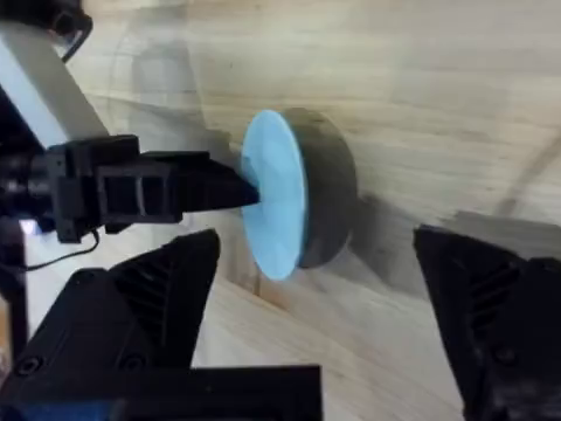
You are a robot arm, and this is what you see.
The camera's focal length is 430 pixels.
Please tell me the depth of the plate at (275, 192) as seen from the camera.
0.291 m

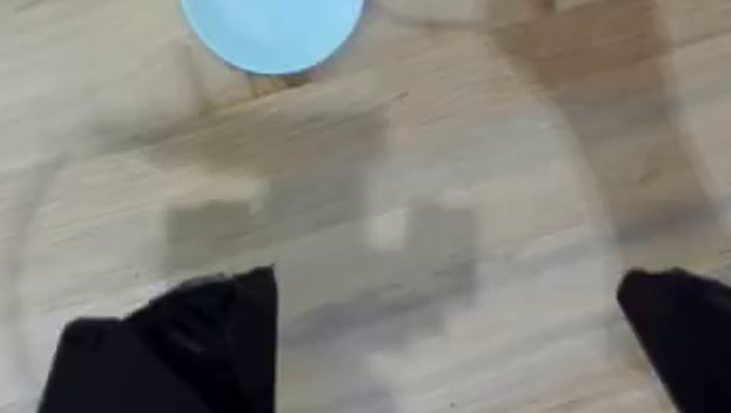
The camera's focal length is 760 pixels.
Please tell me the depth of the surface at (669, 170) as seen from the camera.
0.527 m

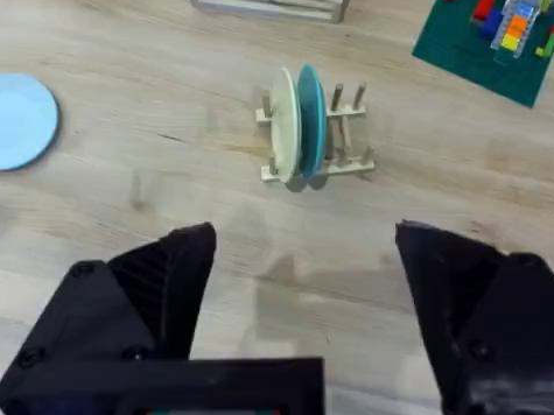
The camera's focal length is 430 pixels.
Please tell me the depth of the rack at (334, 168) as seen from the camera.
0.475 m

